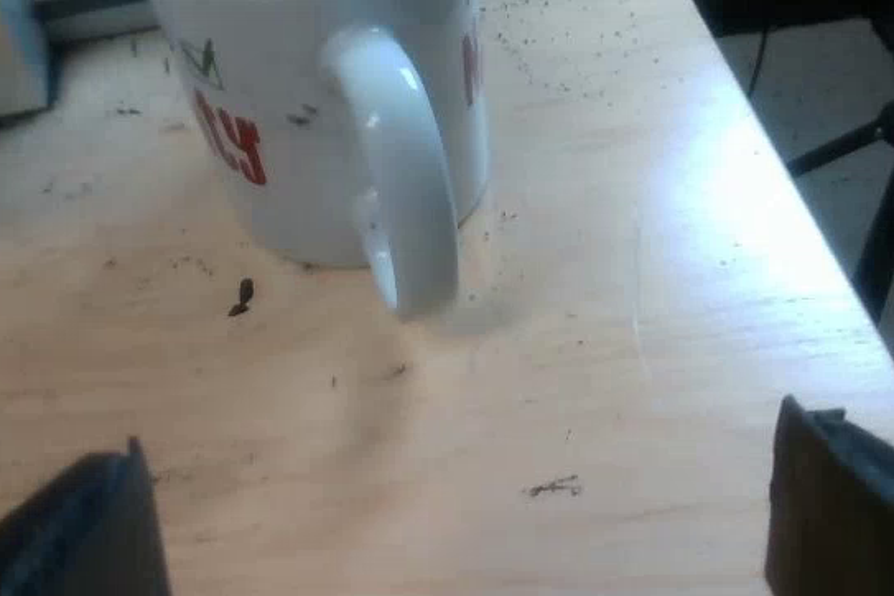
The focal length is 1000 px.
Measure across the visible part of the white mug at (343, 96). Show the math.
True size ≈ 7.8 cm
Endpoints: (195, 107), (481, 87)
Size in pixels = √((481 - 195)² + (107 - 87)²) = 287 px
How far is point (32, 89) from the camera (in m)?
0.34
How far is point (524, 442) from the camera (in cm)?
25.5
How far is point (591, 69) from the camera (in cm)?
34.2
